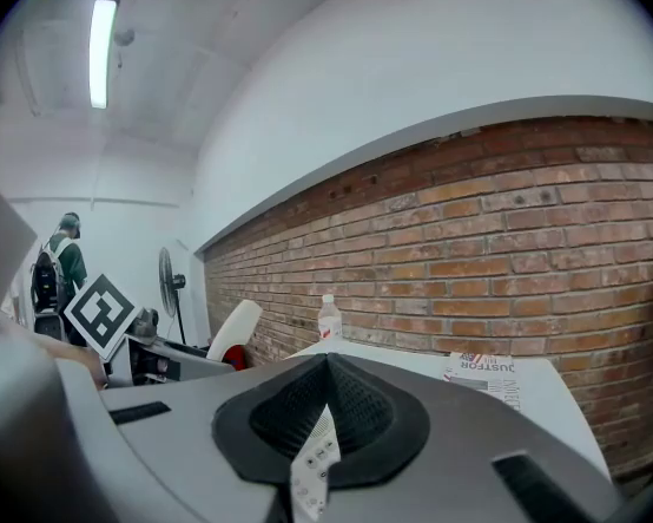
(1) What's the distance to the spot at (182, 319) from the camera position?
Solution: roughly 203.3 cm
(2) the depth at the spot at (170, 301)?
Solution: roughly 173.2 cm
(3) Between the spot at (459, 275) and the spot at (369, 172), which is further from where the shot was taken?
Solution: the spot at (369, 172)
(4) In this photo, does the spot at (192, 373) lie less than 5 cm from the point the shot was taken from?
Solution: no
